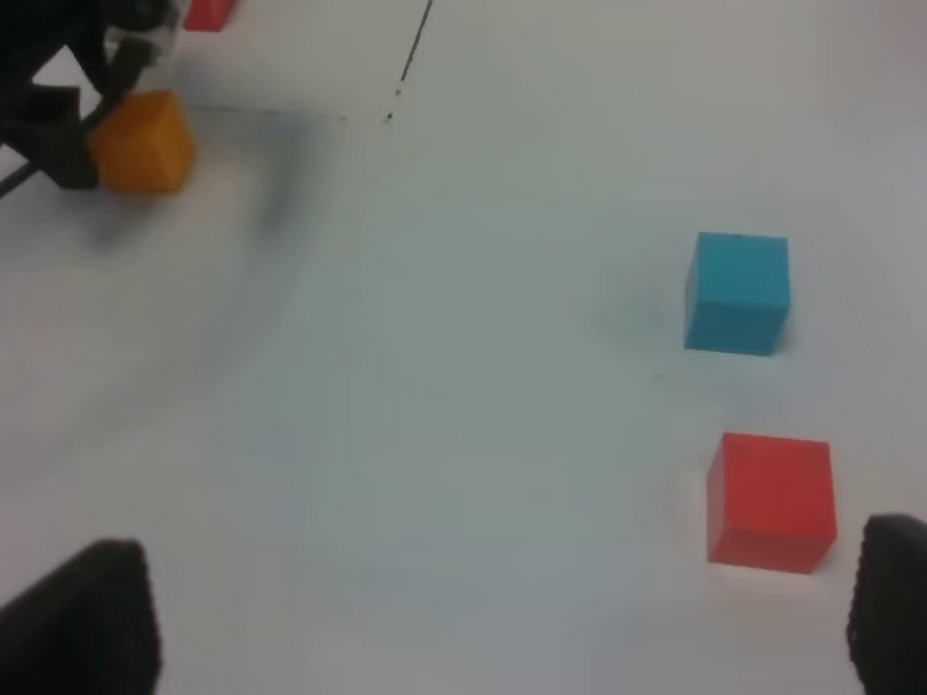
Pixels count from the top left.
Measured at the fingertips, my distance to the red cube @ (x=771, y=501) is 246 mm.
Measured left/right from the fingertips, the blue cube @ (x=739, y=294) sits 128 mm to the right.
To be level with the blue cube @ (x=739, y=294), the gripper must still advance 271 mm.
